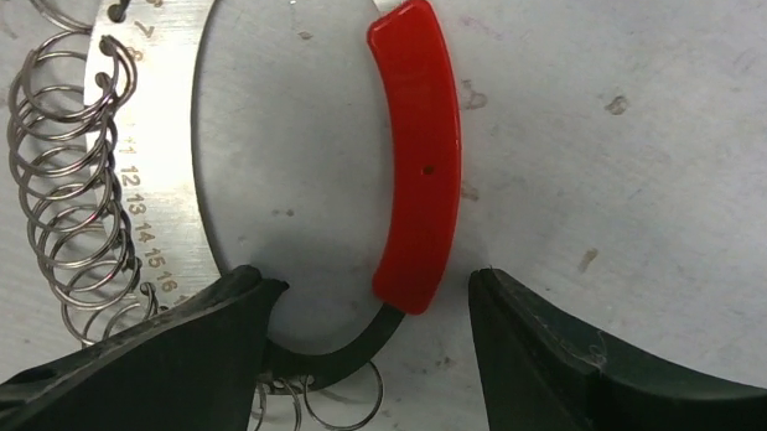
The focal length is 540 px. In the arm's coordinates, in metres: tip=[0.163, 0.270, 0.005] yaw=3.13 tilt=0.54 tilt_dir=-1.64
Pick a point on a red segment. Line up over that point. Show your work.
Red segment: at (405, 36)
Spot straight below the gripper: (366, 271)
Error right in the image ≈ 0.009 m
Error up in the image ≈ 0.063 m
Image right, in the arm's axes = (cos(yaw), sin(yaw)) = (cos(3.13), sin(3.13)) = (-1.000, 0.012)
Image up, in the arm's axes = (-sin(yaw), cos(yaw)) = (-0.012, -1.000)
Move = error right * image right + error up * image up = 0.009 * (-1.000, 0.012) + 0.063 * (-0.012, -1.000) = (-0.010, -0.063) m
Target = tip + move = (0.163, 0.270) + (-0.010, -0.063) = (0.153, 0.207) m
Distance to move = sqrt((-0.010)^2 + (-0.063)^2) = 0.064 m
Lined up before the move (within 0.02 m)? 0.064 >= 0.02, so no
